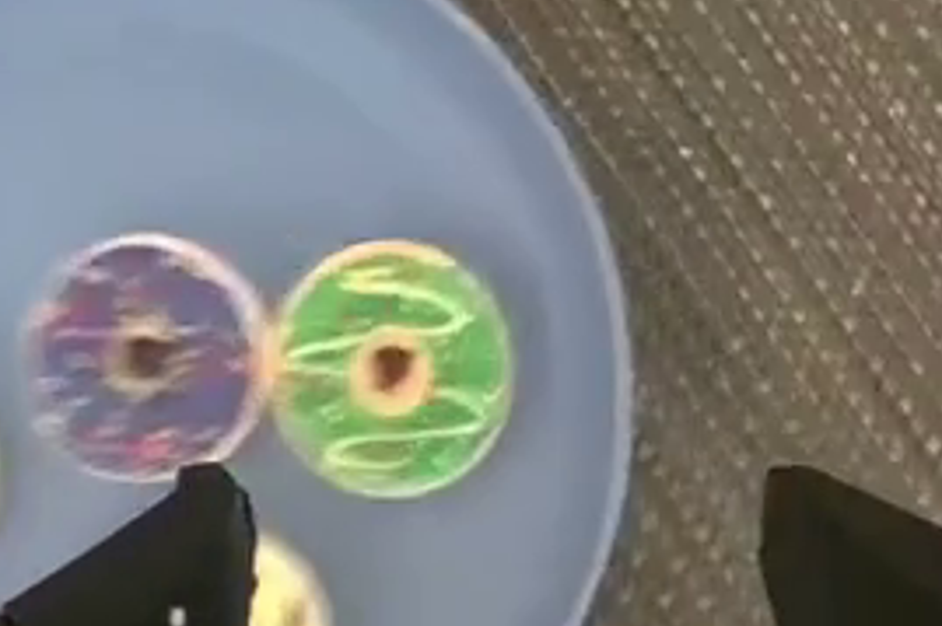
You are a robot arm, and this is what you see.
Query: Scanning the photo from the right edge inward, does the green mini donut located at (393, 379) show up earlier than the purple mini donut located at (145, 319)?
A: yes B: no
Result: A
Query: An arm moving in from the image's left side grabs the first object it reaches horizontally. Which is it, the green mini donut located at (393, 379) or the purple mini donut located at (145, 319)?
A: the green mini donut B: the purple mini donut
Result: B
